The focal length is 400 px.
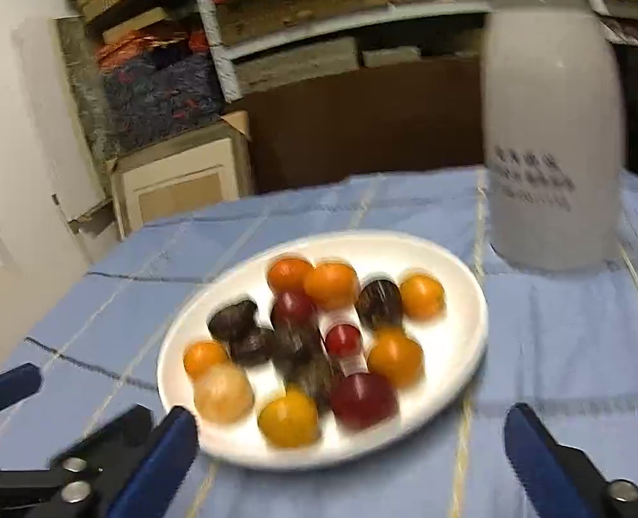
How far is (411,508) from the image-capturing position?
18.2 centimetres

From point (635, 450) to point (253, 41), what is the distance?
4.234ft

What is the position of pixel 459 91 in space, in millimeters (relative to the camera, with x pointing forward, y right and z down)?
(974, 375, -471)

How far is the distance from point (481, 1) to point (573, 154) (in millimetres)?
886

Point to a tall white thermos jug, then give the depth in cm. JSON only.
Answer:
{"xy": [552, 118], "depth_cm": 25.9}

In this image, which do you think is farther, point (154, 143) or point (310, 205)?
point (154, 143)

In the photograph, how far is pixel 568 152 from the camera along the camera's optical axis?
26.3 centimetres

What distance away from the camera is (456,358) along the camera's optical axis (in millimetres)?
244

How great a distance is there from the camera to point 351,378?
0.721 ft

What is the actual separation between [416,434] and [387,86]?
40.00 inches

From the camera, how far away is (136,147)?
4.842ft

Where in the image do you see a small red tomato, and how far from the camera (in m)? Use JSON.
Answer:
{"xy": [343, 339], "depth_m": 0.272}

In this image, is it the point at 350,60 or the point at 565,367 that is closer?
the point at 565,367

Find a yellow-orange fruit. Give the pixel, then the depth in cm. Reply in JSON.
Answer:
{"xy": [288, 417], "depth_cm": 21.4}

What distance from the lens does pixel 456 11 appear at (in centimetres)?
88.7

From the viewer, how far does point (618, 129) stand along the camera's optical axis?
0.252 meters

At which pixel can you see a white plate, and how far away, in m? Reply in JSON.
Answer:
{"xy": [461, 278], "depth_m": 0.298}

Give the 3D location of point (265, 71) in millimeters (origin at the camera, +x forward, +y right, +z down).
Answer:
(1170, -179, -606)

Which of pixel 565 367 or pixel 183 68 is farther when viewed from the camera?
pixel 183 68

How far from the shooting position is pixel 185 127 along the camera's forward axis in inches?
54.24

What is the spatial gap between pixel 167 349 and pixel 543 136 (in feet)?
1.151
